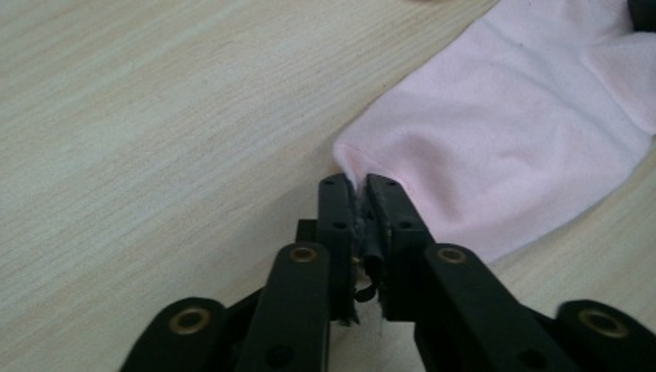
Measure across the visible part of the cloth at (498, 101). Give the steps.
Physical size ≈ 8.3 cm
Endpoints: (452, 43), (584, 210)
Size in the image = √((584 - 452)² + (210 - 43)²) = 213 px
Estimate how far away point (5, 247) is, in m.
0.102
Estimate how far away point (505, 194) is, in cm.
10.2
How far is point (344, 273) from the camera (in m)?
0.076
